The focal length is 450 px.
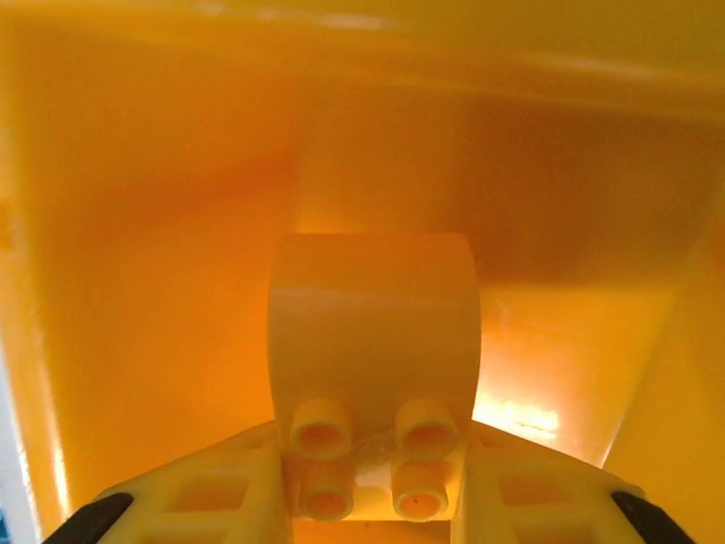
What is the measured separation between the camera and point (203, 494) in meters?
0.07

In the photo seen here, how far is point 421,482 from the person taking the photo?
7.6 centimetres

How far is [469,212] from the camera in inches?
4.30

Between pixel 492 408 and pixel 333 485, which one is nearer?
pixel 333 485

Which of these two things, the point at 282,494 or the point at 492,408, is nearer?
the point at 282,494

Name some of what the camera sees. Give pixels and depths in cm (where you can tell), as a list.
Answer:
- yellow brick [372,340]: 7.0 cm
- orange-yellow bin [147,204]

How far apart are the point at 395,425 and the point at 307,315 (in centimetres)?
2.3

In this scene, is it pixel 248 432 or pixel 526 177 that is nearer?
pixel 248 432

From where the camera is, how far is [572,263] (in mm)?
108

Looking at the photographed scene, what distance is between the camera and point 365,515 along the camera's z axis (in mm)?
84

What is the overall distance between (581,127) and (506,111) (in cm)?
1.7

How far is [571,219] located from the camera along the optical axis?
105mm

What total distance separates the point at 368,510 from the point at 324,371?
0.03 meters

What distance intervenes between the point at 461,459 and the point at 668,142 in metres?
0.08

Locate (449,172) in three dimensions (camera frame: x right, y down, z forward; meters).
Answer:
(0.021, -0.025, 0.106)

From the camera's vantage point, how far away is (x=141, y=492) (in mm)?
63

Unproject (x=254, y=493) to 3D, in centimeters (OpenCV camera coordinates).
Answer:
(-1.6, 3.1, 6.4)

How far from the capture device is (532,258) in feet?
0.36
